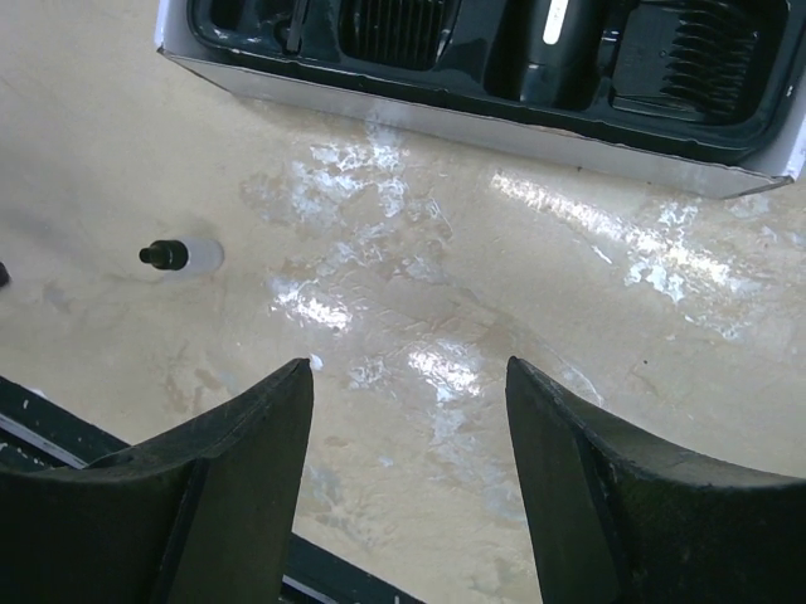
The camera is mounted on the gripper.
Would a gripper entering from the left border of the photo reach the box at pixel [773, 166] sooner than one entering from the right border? no
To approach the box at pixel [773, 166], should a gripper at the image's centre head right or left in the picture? right
